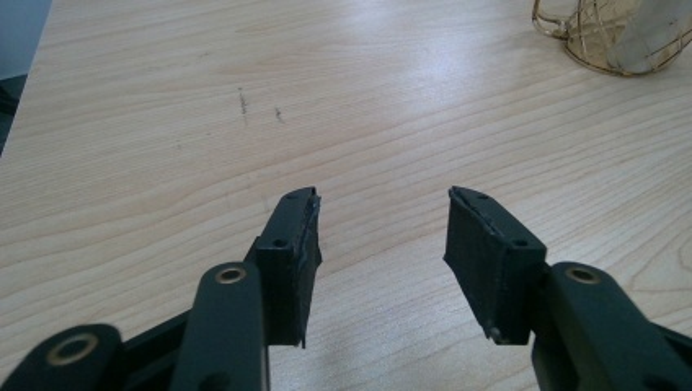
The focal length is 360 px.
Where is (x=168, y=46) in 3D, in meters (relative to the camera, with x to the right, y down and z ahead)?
(-0.145, -0.122, 0.287)

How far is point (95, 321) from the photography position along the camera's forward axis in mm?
153

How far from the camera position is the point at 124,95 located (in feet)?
0.82

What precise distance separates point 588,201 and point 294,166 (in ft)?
0.50

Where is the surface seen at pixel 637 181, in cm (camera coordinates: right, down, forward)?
(15.0, -0.7, 18.2)

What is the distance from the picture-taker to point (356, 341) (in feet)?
0.47

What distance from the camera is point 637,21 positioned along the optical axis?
0.21 metres

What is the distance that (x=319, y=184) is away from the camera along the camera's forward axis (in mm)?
192

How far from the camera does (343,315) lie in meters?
0.15

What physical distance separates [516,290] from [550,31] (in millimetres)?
252

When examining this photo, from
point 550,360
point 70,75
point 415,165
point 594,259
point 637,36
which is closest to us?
point 550,360

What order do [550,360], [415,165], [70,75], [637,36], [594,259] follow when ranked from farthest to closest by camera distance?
[70,75] > [637,36] > [415,165] > [594,259] > [550,360]

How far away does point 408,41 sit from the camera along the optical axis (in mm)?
271

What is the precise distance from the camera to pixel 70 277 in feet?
0.55

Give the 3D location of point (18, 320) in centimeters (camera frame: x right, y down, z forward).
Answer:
(-14.5, 5.5, 15.6)

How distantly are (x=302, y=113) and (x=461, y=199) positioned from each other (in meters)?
0.15

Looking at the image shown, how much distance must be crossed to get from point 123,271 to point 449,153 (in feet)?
0.58

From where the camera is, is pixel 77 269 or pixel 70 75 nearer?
pixel 77 269

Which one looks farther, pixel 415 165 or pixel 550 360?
pixel 415 165

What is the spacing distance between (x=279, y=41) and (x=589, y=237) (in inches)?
9.79

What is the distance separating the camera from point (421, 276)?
0.516ft

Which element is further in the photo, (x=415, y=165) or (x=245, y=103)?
(x=245, y=103)

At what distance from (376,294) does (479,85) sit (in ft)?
0.53
